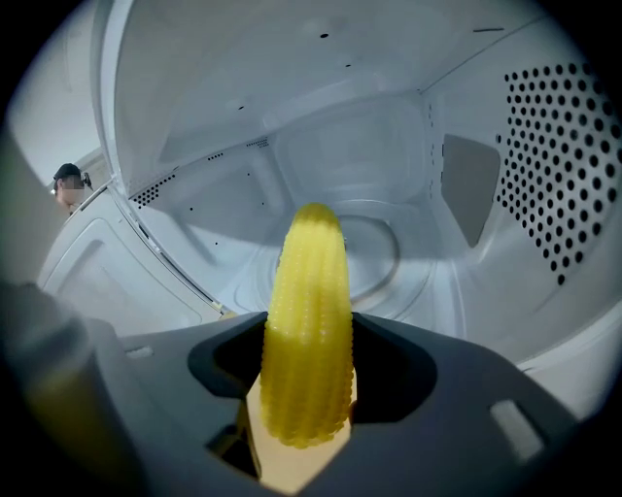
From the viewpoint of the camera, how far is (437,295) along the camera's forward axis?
106 mm

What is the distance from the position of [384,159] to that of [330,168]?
9.9 cm

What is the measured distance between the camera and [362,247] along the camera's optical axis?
7.57 inches

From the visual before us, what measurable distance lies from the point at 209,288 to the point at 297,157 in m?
0.284

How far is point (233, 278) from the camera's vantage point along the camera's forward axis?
213 mm

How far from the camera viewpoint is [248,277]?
211 mm

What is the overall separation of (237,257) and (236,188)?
122 mm

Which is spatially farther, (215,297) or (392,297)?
(215,297)

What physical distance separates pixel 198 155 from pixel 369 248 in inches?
10.32

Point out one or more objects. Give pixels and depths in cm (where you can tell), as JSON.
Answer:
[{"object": "round glass turntable", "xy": [378, 253]}, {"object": "yellow corn cob", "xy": [308, 330], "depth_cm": 7.2}]

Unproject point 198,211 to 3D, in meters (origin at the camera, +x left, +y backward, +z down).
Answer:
(0.165, -0.181, -0.048)

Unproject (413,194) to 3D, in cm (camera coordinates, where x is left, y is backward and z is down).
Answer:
(-17.5, -21.7, -8.6)

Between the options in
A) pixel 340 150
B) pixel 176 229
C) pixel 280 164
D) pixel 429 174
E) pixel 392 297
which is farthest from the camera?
pixel 280 164

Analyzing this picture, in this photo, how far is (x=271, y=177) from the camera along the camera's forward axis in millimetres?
294

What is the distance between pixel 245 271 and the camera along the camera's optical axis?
0.221 metres

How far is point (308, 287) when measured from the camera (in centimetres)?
8.4

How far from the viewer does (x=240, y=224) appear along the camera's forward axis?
0.822ft

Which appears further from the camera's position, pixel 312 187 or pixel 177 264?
pixel 312 187
